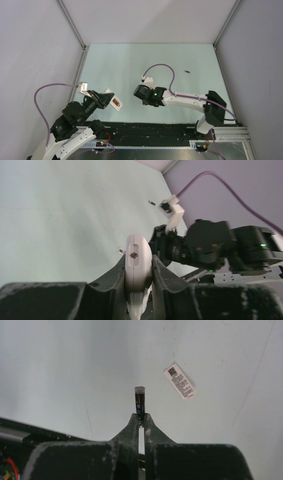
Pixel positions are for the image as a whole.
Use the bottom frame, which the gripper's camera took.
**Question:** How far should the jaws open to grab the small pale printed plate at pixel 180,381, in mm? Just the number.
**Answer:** 24

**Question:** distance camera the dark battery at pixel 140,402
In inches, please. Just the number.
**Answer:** 5.3

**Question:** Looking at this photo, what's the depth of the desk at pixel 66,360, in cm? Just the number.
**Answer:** 24.2

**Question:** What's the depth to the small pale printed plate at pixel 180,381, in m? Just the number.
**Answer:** 0.229

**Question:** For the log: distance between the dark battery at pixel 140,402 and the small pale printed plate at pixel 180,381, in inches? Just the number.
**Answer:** 4.6

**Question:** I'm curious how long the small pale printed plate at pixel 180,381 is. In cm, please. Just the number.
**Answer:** 6.0

